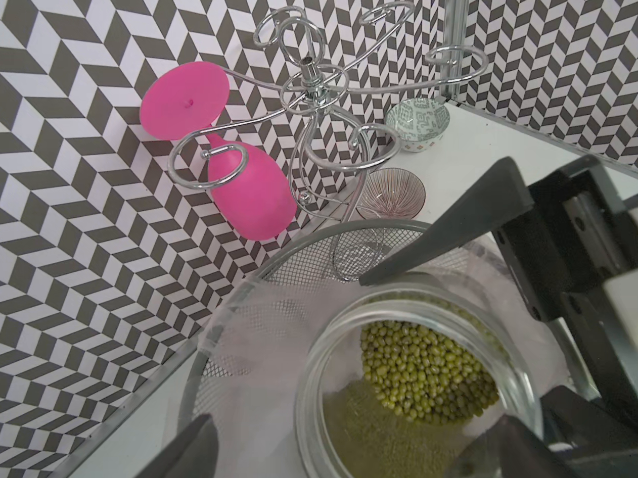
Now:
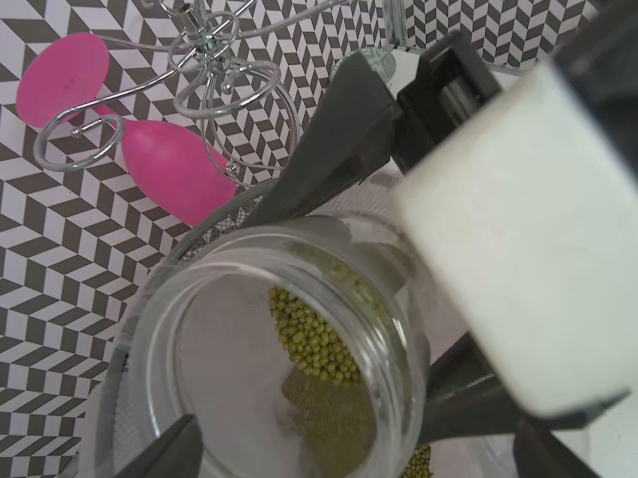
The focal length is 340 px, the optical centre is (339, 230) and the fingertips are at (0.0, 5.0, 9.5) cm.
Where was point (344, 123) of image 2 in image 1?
[489, 211]
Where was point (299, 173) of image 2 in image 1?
[438, 246]
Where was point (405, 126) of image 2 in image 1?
[524, 216]
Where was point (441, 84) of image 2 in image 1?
[570, 193]
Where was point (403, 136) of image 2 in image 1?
[516, 221]
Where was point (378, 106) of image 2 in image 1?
[523, 205]
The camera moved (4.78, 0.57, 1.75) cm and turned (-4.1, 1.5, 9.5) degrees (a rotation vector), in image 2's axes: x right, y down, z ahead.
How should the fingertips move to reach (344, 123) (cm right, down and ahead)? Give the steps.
Match in image 1: (489, 211)
Lens distortion: small
Corrected for the turn = (489, 211) rotated by (4.1, -1.5, -9.5) degrees = (473, 163)
Parallax in x = 473 - 344 = 129 px
Pixels from centre = 473 - 339 = 134 px
Depth = (focal length * move right - pixels from centre * move ahead) / parallax = (340 * 4.78 - 134 * 1.75) / 129 = (1625.2 - 234.5) / 129 = 1390.7 / 129 = 10.8 cm
Right of the camera ≈ 0.2 cm
Down from the camera ≈ -3.2 cm
Offset = (right, down, depth) - fingertips = (0.2, -3.2, 10.8) - (0.0, 5.0, 9.5) = (0.2, -8.2, 1.3) cm
Would the fingertips close on that exact spot? no
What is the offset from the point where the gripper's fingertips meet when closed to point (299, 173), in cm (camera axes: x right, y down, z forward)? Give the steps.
Match in image 1: (438, 246)
Lens distortion: small
Corrected for the turn = (438, 246) rotated by (4.1, -1.5, -9.5) degrees = (428, 206)
Parallax in x = 428 - 299 = 129 px
Pixels from centre = 428 - 339 = 89 px
Depth = (focal length * move right - pixels from centre * move ahead) / parallax = (340 * 4.78 - 89 * 1.75) / 129 = (1625.2 - 155.75) / 129 = 1469.45 / 129 = 11.4 cm
Right of the camera = (x - centre x) * depth / focal length = (299 - 339) * 11.4 / 340 = -1.3 cm
Down from the camera = (y - centre y) * depth / focal length = (173 - 230) * 11.4 / 340 = -1.9 cm
Offset = (right, down, depth) - fingertips = (-1.3, -1.9, 11.4) - (0.0, 5.0, 9.5) = (-1.3, -6.9, 1.9) cm
Would the fingertips close on that exact spot? no
